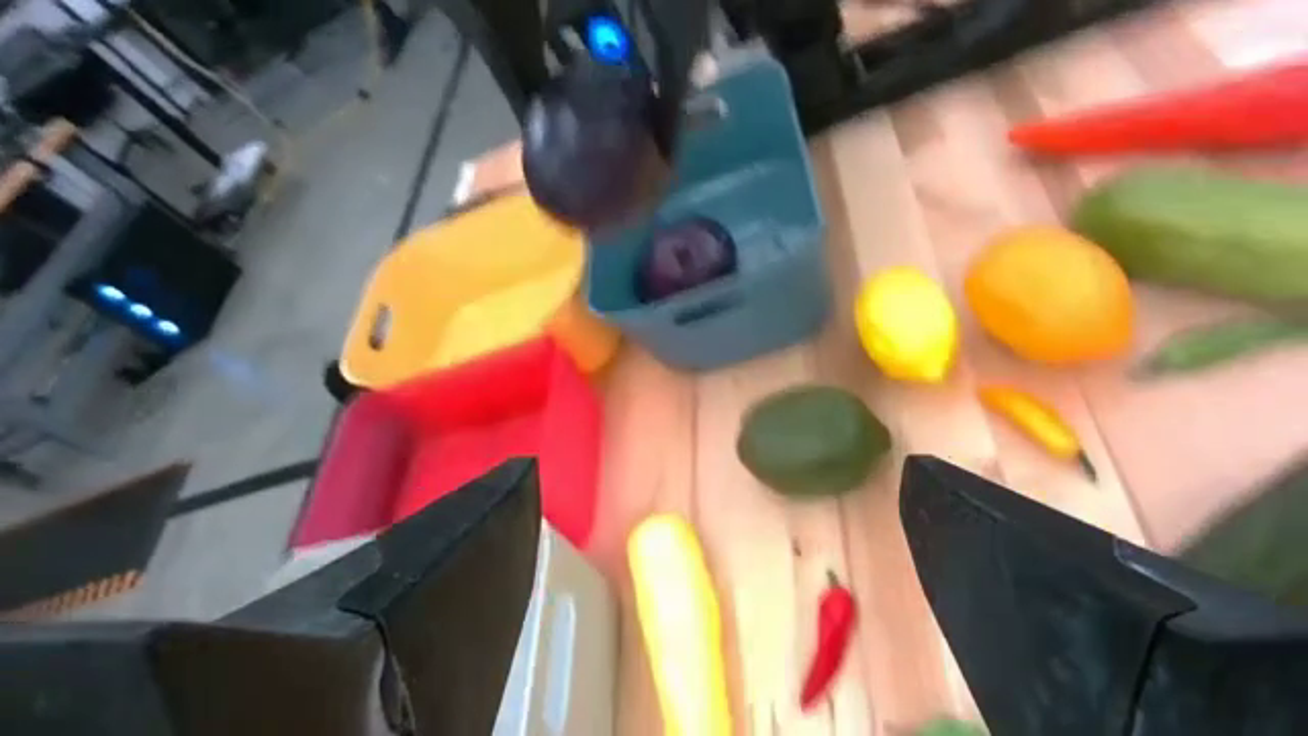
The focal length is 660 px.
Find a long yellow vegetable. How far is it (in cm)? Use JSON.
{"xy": [679, 614], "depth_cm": 30.5}
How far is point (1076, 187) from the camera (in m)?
0.376
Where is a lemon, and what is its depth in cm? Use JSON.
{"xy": [906, 317], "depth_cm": 33.3}
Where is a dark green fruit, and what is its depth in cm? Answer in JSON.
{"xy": [814, 440], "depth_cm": 31.9}
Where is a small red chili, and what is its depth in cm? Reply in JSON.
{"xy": [838, 610], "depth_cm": 29.7}
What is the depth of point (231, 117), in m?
4.732
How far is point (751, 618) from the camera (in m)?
0.324
